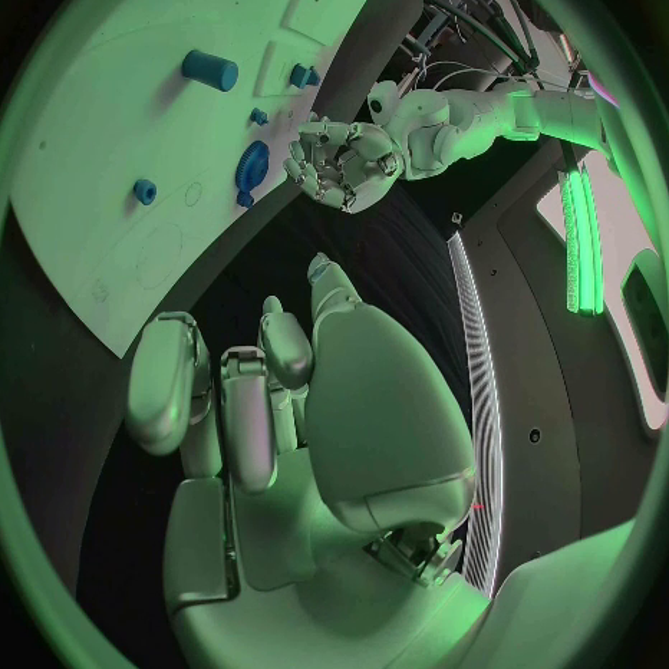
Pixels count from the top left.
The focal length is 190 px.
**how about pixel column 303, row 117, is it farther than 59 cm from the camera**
No.

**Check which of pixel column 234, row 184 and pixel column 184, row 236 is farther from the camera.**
Pixel column 234, row 184.

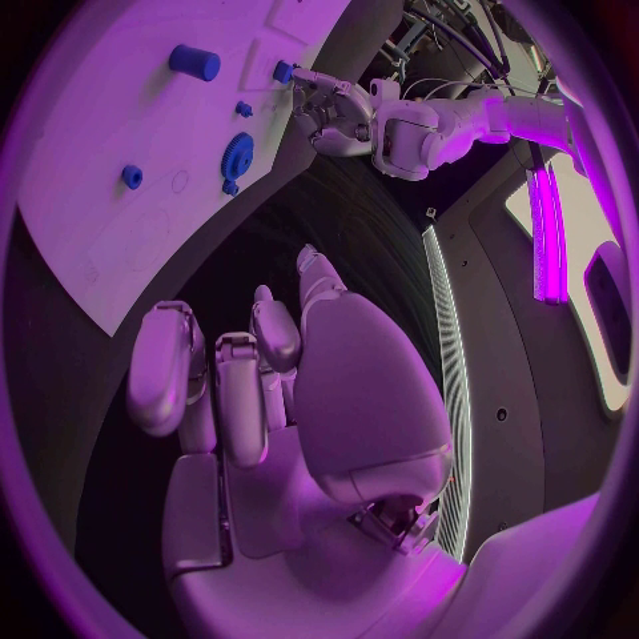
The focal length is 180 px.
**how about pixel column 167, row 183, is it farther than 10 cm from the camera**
Yes.

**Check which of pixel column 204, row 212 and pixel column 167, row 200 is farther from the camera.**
Pixel column 204, row 212.

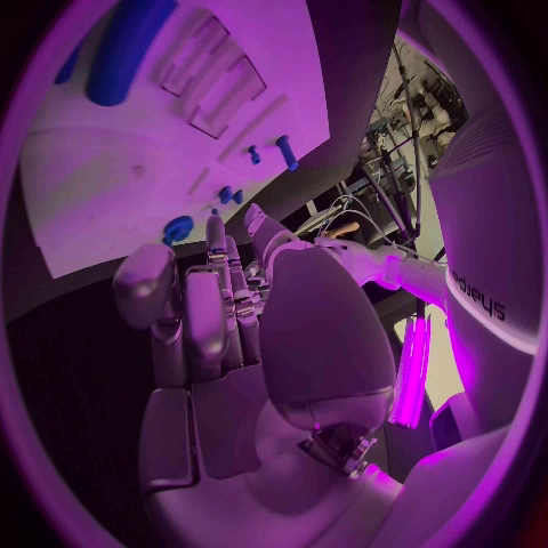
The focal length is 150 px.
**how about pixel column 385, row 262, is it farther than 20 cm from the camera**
Yes.

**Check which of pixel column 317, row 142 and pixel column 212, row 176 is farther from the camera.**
Pixel column 317, row 142.

